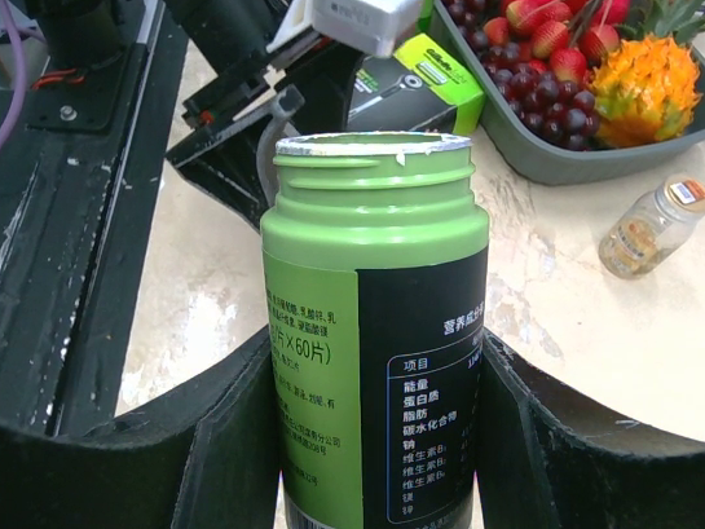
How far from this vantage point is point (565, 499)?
0.219 ft

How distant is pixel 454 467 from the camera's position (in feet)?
0.36

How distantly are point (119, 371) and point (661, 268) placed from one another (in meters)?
0.47

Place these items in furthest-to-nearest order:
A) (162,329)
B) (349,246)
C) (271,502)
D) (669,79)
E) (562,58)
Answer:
1. (562,58)
2. (669,79)
3. (162,329)
4. (271,502)
5. (349,246)

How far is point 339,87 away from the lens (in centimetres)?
34.1

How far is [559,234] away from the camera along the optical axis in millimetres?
463

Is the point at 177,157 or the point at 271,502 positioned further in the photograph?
the point at 177,157

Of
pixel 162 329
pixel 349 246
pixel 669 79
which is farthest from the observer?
pixel 669 79

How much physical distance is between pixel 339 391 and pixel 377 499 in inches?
1.02

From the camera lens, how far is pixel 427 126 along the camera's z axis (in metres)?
0.45

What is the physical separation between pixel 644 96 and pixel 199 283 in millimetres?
415

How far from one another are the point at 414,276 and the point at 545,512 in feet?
0.14

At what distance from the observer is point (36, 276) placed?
0.40 metres

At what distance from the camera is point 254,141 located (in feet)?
0.90

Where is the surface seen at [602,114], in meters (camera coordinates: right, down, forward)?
(0.234, -0.141, 0.464)

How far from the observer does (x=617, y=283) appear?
43.9 centimetres

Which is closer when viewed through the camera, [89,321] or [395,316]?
[395,316]

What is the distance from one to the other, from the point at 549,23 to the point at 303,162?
0.52m

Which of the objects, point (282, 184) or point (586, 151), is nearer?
point (282, 184)

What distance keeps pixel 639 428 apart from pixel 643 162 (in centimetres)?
47.1

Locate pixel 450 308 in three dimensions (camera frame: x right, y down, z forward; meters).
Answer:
(0.019, 0.008, 0.097)

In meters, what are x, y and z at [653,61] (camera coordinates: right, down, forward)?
(0.270, -0.183, 0.439)

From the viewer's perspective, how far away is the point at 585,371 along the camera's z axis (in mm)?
396
